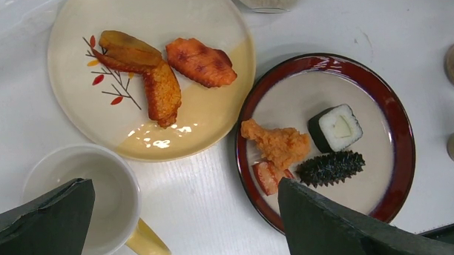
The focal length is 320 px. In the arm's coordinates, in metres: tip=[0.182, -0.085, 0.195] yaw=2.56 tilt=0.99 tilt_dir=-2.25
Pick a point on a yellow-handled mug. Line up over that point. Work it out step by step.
Yellow-handled mug: pixel (105, 187)
Going straight down, the gripper lands at: (159, 184)
Gap right in the picture ≈ -0.044 m
Gap up in the picture ≈ -0.002 m
Picture right, in the arm's axes = (cos(yaw), sin(yaw)) = (cos(2.56), sin(2.56)) = (-0.836, 0.549)
Picture up, in the arm's axes = (-sin(yaw), cos(yaw)) = (-0.549, -0.836)
Move = gap right × picture right + gap up × picture up = -0.044 × (-0.836, 0.549) + (-0.002) × (-0.549, -0.836) = (0.038, -0.022) m
Target = tip + move = (0.182, -0.085) + (0.038, -0.022) = (0.220, -0.107) m
Distance to move = √(0.038² + (-0.022)²) = 0.044 m
Already lined up (within 0.02 m)? 0.044 ≥ 0.02, so no
